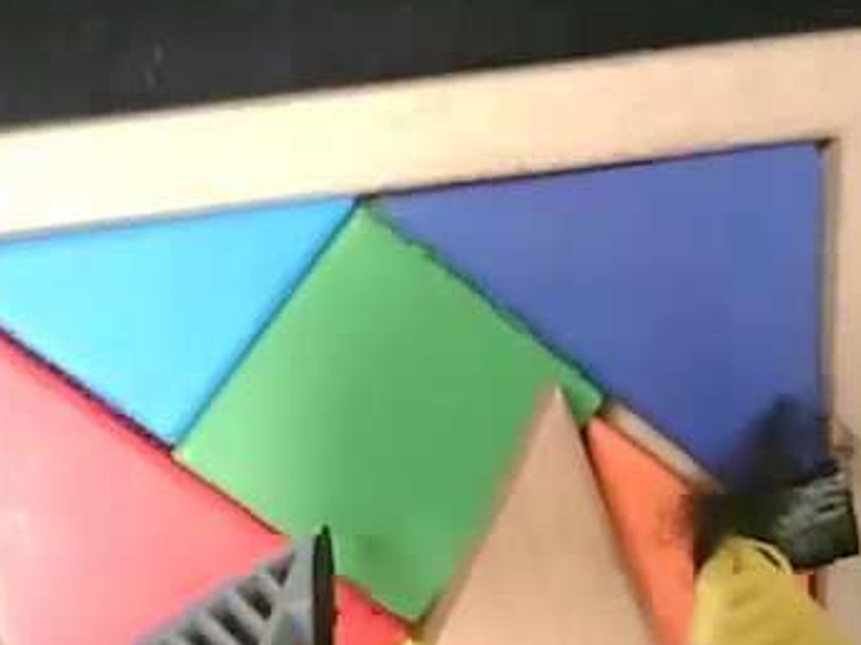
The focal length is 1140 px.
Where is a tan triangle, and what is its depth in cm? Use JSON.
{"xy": [543, 621], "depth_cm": 13.5}
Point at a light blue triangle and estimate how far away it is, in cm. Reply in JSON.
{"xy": [146, 312], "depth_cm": 12.3}
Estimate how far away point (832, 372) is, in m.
0.133
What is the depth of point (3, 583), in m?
0.133
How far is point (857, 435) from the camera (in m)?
0.135
